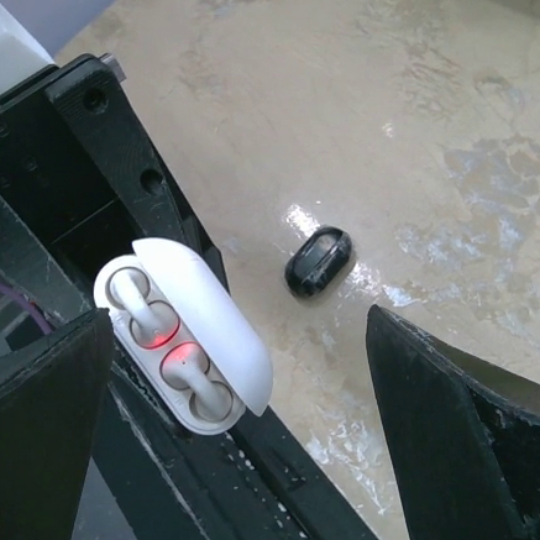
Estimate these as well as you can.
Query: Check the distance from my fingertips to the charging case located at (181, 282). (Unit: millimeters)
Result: roughly 21mm
